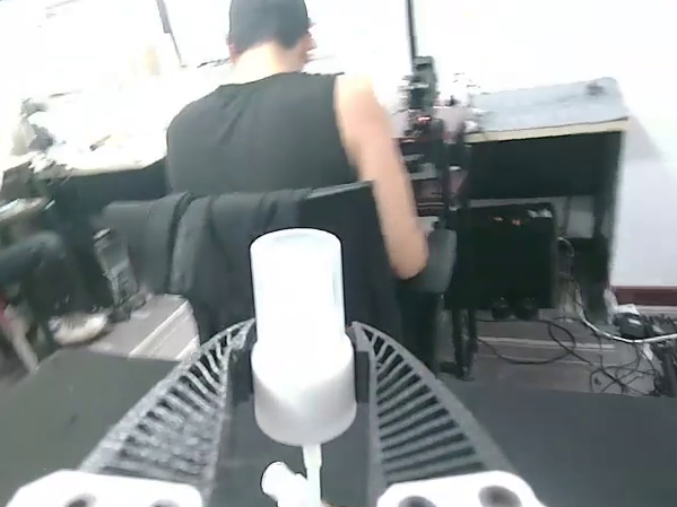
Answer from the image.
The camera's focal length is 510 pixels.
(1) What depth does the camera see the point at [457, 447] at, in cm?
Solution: Around 8.9 centimeters
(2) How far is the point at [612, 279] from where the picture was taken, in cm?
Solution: Around 182.0 centimeters
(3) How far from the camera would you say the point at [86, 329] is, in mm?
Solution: Around 2142 millimeters
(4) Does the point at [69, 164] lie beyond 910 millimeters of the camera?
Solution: Yes
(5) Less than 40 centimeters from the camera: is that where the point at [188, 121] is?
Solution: No
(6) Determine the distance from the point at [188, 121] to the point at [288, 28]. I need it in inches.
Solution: Around 9.1 inches
